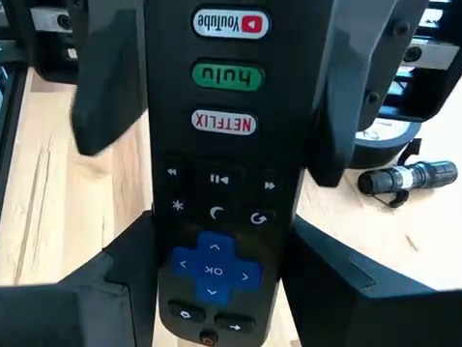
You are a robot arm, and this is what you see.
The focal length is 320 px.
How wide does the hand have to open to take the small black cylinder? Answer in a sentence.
I'd say 2.8 cm.
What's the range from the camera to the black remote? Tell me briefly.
Depth: 8.0 cm.
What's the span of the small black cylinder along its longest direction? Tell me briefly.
About 11.0 cm.
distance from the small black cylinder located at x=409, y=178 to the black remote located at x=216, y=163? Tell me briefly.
Just about 33.5 cm.
